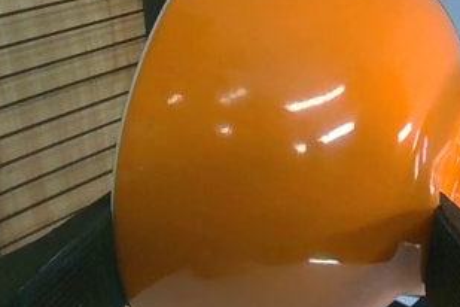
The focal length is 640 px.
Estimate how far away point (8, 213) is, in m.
0.420
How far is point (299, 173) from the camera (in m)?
0.117
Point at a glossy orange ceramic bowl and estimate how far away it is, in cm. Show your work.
Pixel: (302, 130)
Opposite edges: (137, 71), (430, 218)
Size in the image = √((430 - 137)² + (218 - 71)²) = 328 px
Physical size ≈ 6.3 cm
Distance = focal length · physical size / size in the image = 640 · 6.3 / 328 = 12.3 cm
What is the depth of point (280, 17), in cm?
12.2
